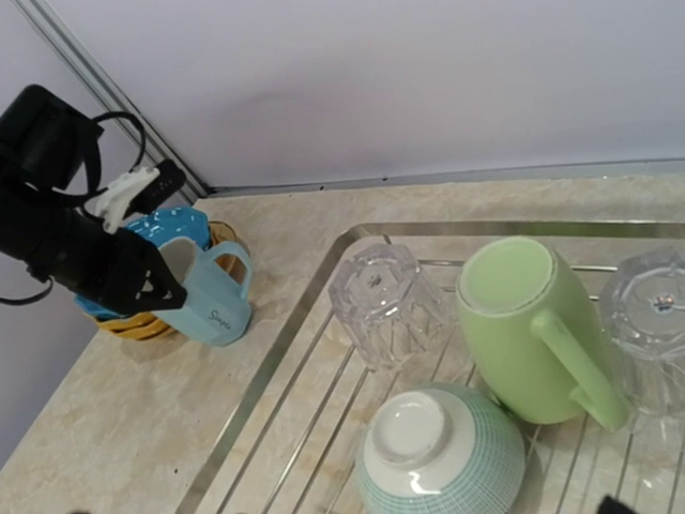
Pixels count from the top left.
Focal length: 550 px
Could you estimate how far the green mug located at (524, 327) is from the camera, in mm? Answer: 271
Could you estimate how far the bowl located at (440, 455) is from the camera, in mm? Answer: 291
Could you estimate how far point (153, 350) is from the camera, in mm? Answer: 663
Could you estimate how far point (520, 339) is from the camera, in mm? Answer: 275
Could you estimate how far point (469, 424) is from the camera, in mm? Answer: 303
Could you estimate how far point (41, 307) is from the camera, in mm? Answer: 758
